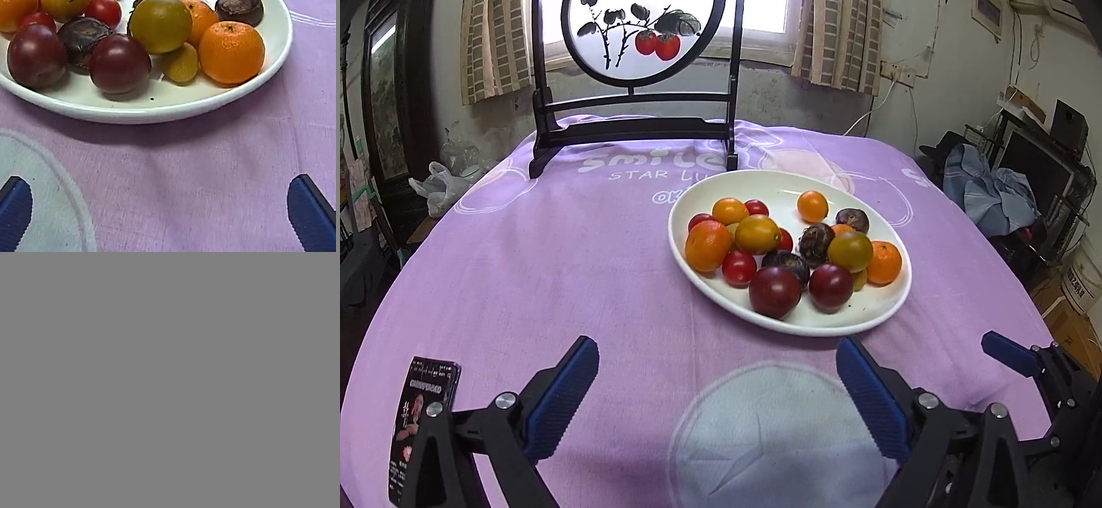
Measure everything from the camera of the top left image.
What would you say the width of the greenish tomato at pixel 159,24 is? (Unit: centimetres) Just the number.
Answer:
4.2
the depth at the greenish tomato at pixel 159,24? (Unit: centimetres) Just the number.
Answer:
21.2
